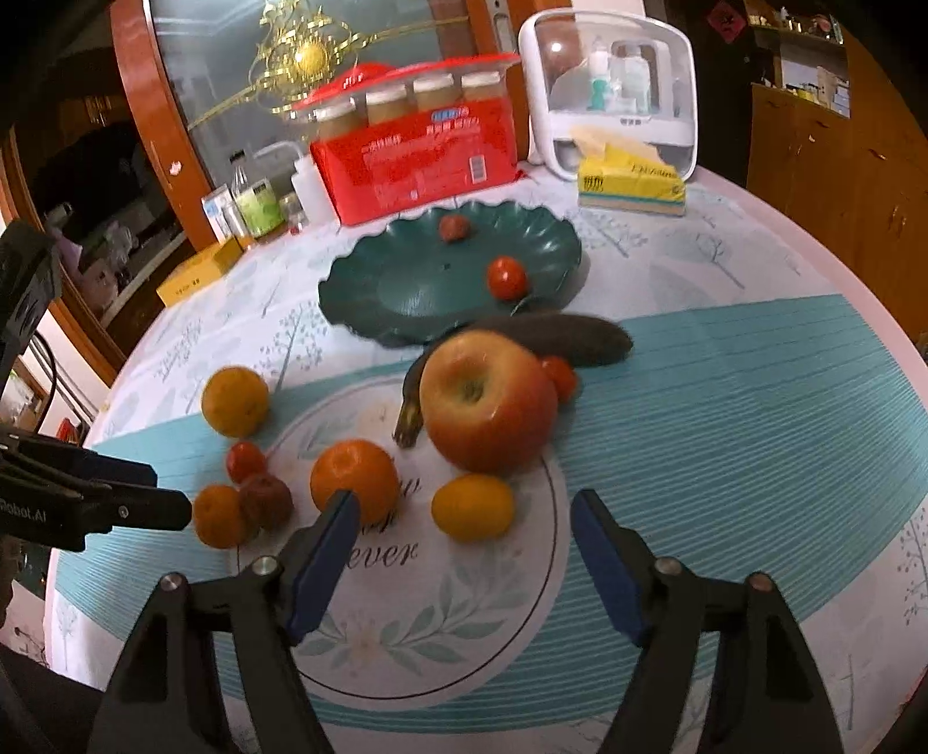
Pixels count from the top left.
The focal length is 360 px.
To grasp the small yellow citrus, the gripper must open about 0.038 m.
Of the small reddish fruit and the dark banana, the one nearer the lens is the dark banana.
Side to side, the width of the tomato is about 0.031 m.
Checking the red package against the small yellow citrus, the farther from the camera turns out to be the red package.
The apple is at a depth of 0.150 m.
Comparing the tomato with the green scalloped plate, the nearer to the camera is the tomato.
